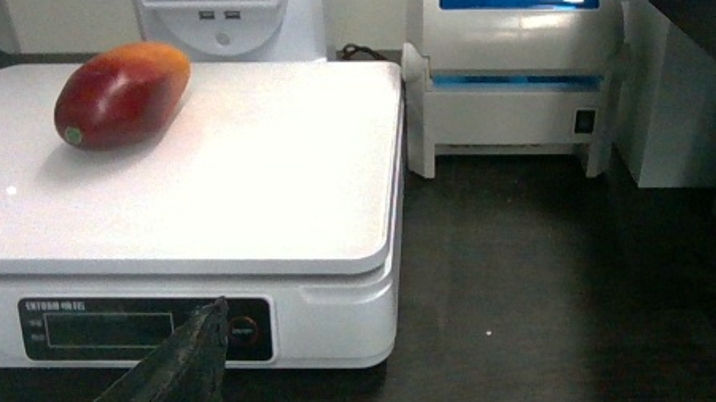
How far in front of the tool tip does the mango sit along the gripper's axis, ignoring sideways offset? No need to be exact. Answer in a sentence.

In the pointing direction, the distance still to close between the jaws and the mango is 284mm.

Could you work out how far sideways the hand needs to shift to line up with the mango? No need to be exact. Answer in a sentence.

The lateral move that lines the hand up with the mango is 201mm to the left.

